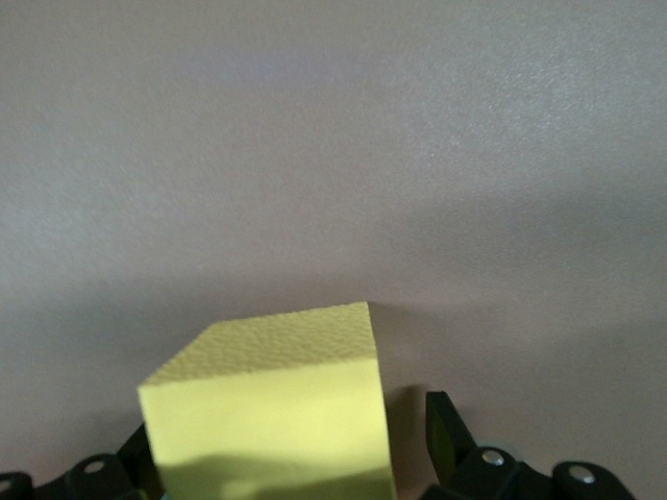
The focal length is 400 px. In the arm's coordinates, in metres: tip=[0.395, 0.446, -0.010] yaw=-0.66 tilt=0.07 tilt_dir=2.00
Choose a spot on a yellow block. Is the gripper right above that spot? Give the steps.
Yellow block: at (271, 418)
Where the gripper would land: (309, 398)
Gap right in the picture ≈ -0.001 m
Gap up in the picture ≈ 0.026 m, after correcting for the viewing angle (in raw pixels, the point is below the landing spot)
Picture right, in the arm's axes = (cos(yaw), sin(yaw)) = (cos(-0.66), sin(-0.66)) = (0.790, -0.613)
Picture up, in the arm's axes = (-sin(yaw), cos(yaw)) = (0.613, 0.790)
Move = gap right · picture right + gap up · picture up = -0.001 · (0.790, -0.613) + 0.026 · (0.613, 0.790) = (0.015, 0.021) m
Goal = tip + move = (0.395, 0.446) + (0.015, 0.021) = (0.410, 0.467) m
Length of the move = √(0.015² + 0.021²) = 0.026 m
Lined up (within 0.02 m)? 0.026 ≥ 0.02, so no
